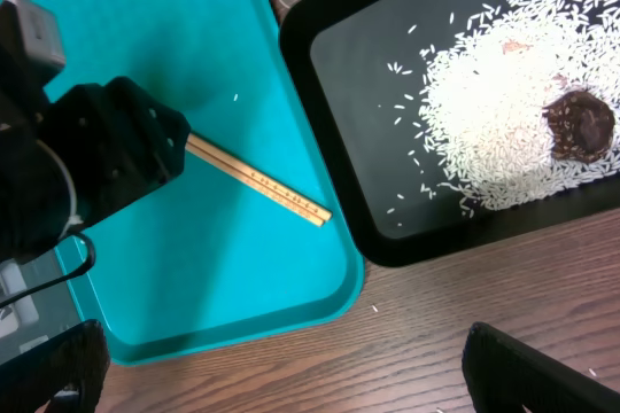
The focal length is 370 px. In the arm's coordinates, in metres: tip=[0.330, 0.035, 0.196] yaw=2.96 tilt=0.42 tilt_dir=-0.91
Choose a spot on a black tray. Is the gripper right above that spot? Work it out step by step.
Black tray: at (345, 47)
Where the gripper would land: (369, 212)
Offset right in the picture ≈ -0.021 m
Offset up in the picture ≈ 0.120 m
Picture right, in the arm's axes = (cos(yaw), sin(yaw)) = (cos(2.96), sin(2.96)) = (-0.984, 0.181)
Picture up, in the arm's axes = (-sin(yaw), cos(yaw)) = (-0.181, -0.984)
Move = offset right × picture right + offset up × picture up = -0.021 × (-0.984, 0.181) + 0.120 × (-0.181, -0.984) = (-0.001, -0.122) m
Target = tip + move = (0.330, 0.035) + (-0.001, -0.122) = (0.329, -0.087) m
Length of the move = √((-0.001)² + (-0.122)²) = 0.122 m
Lined up (within 0.02 m)? 0.122 ≥ 0.02, so no
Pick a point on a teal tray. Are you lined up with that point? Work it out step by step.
Teal tray: at (219, 273)
Where the gripper would land: (369, 212)
Offset right in the picture ≈ -0.130 m
Offset up in the picture ≈ -0.065 m
Picture right, in the arm's axes = (cos(yaw), sin(yaw)) = (cos(2.96), sin(2.96)) = (-0.984, 0.181)
Picture up, in the arm's axes = (-sin(yaw), cos(yaw)) = (-0.181, -0.984)
Move = offset right × picture right + offset up × picture up = -0.130 × (-0.984, 0.181) + (-0.065) × (-0.181, -0.984) = (0.140, 0.040) m
Target = tip + move = (0.330, 0.035) + (0.140, 0.040) = (0.470, 0.075) m
Length of the move = √(0.140² + 0.040²) = 0.146 m
Lined up (within 0.02 m)? 0.146 ≥ 0.02, so no
